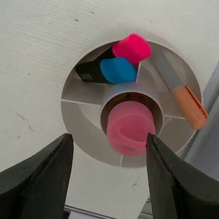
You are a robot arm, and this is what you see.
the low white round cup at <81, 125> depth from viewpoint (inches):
13.0
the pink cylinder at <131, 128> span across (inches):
1.6
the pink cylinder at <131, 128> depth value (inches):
8.7
